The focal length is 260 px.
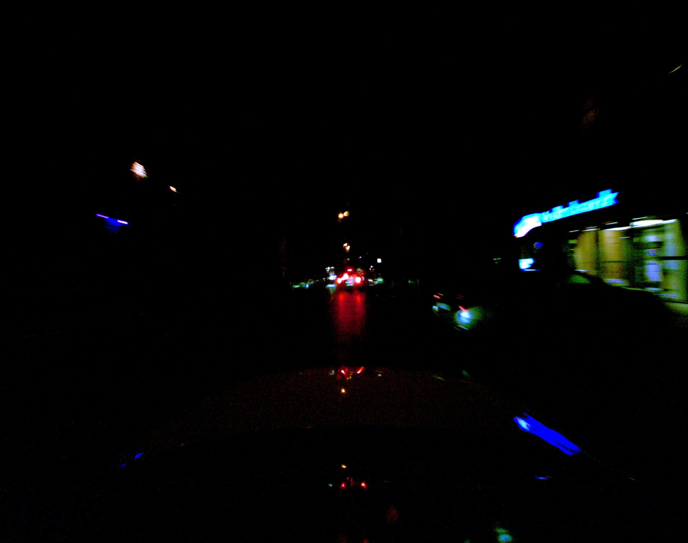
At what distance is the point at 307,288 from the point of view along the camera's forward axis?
80.3 ft

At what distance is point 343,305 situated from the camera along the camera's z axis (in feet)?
40.8

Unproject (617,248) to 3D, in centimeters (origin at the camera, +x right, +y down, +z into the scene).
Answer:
(1144, -93, 1097)

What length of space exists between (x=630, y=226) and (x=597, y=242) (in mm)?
1383

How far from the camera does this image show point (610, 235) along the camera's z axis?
11.0 m

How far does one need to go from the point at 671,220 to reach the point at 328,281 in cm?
3431

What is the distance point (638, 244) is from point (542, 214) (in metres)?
3.89

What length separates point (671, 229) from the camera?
28.7 ft

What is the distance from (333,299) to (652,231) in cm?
1344

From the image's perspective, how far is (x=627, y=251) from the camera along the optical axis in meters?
9.27

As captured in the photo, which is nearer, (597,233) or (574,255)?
(597,233)

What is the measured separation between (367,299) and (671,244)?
12.2 meters

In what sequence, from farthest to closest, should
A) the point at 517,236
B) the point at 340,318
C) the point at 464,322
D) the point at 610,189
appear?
the point at 517,236 → the point at 610,189 → the point at 340,318 → the point at 464,322

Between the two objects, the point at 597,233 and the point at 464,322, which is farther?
the point at 597,233

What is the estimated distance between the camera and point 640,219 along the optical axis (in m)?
9.22

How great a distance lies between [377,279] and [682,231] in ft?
65.9

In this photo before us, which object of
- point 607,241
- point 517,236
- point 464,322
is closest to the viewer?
point 464,322

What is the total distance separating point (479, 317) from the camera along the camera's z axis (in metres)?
5.15

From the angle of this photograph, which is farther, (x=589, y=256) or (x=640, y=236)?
(x=589, y=256)

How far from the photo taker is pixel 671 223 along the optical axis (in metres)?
8.75

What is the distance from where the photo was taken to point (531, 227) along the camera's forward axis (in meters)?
13.2

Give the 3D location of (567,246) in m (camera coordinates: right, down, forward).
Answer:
(11.16, -1.18, 13.12)

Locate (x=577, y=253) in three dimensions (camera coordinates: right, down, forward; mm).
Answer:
(10001, -731, 11247)
